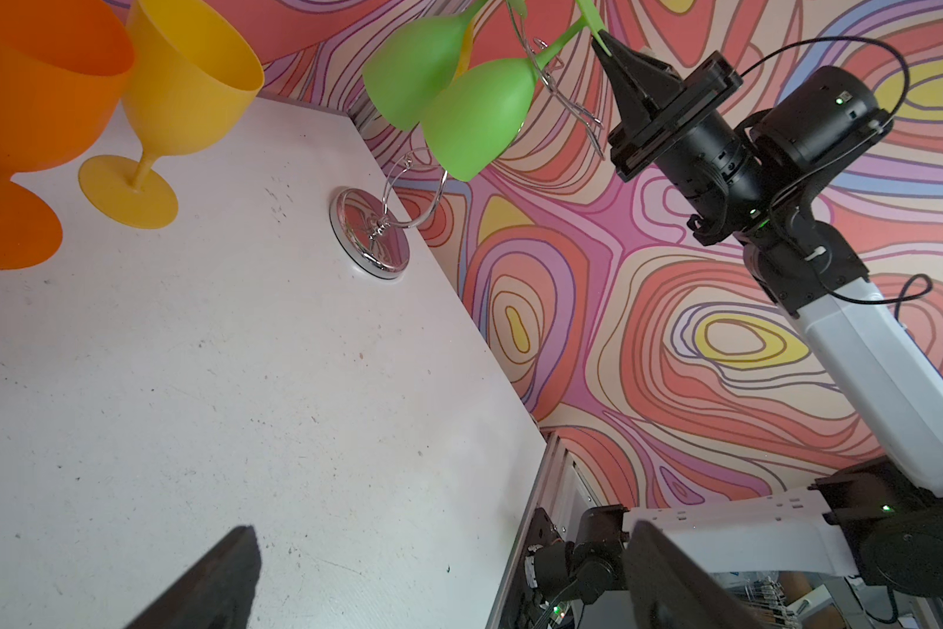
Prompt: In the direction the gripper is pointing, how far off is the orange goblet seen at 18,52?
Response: Roughly 5.9in

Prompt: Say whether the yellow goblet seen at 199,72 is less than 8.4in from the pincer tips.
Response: No

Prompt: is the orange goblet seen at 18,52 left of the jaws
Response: Yes

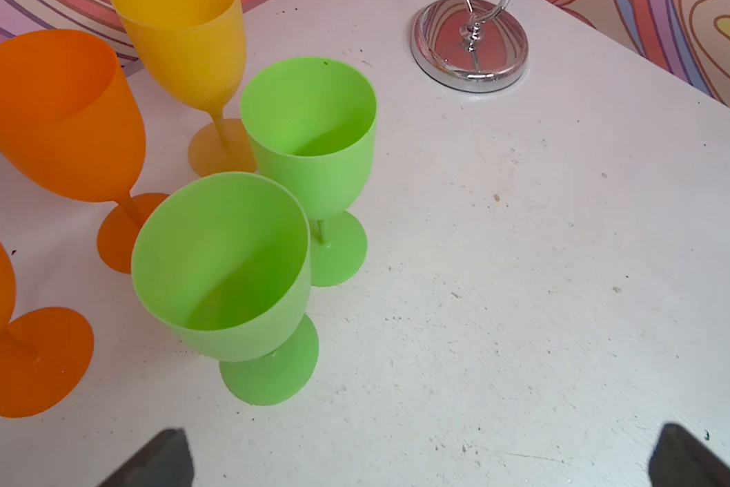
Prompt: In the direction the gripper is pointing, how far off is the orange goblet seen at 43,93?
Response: Roughly 9.7in

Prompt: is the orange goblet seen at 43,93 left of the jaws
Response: Yes

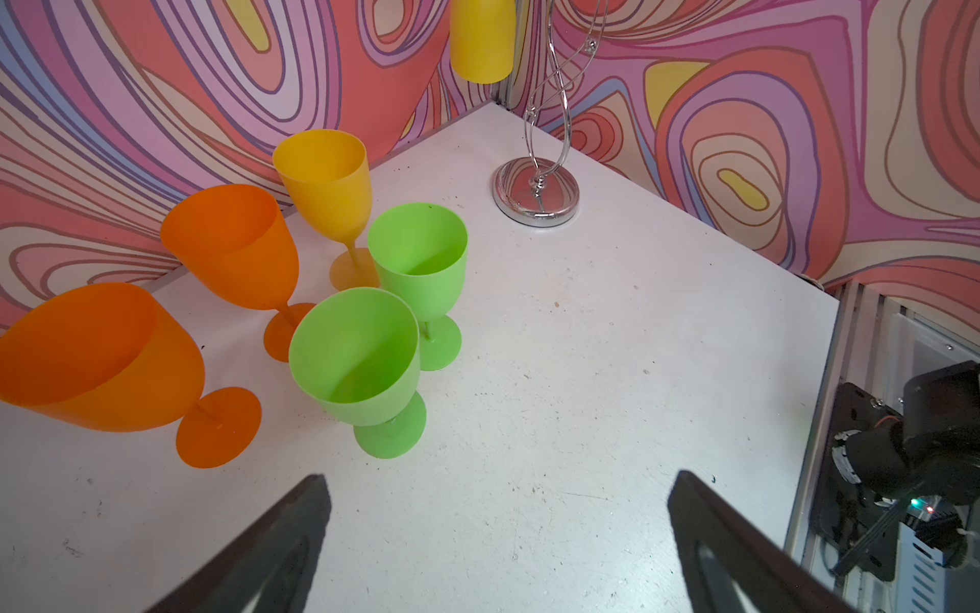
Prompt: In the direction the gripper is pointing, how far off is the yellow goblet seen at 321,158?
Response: Roughly 13.0in

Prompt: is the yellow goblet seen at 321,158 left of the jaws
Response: Yes

